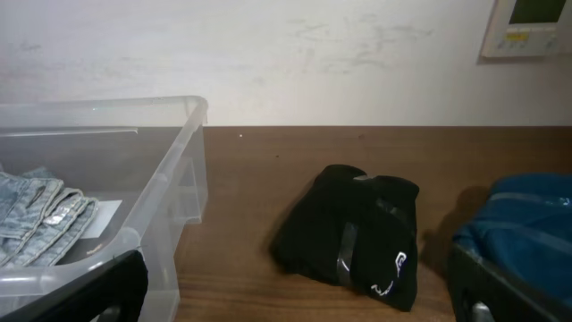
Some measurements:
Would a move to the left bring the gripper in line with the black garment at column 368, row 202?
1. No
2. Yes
1

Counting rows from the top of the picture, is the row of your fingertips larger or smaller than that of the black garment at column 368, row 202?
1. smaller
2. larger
2

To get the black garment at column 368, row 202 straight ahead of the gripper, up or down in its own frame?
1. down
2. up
1

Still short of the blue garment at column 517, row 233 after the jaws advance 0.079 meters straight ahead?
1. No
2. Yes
2

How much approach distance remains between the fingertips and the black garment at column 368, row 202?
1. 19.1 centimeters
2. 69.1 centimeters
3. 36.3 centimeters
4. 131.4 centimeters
1

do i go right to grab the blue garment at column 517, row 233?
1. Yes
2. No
1

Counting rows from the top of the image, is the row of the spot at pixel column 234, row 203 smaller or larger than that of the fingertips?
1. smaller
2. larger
1

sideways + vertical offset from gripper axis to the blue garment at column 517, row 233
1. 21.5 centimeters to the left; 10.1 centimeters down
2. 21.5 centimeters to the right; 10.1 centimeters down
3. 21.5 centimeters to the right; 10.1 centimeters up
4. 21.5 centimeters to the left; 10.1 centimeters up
2

